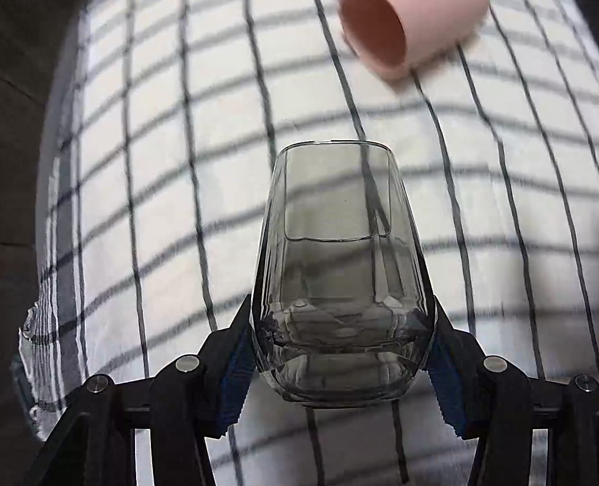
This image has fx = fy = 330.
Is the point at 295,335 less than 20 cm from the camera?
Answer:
yep
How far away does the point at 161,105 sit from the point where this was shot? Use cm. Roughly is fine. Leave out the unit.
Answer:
23
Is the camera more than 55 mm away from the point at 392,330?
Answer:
yep
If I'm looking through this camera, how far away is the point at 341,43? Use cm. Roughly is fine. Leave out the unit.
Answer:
22
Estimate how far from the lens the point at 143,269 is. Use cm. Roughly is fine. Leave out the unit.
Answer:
22
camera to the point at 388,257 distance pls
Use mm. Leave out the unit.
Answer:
96
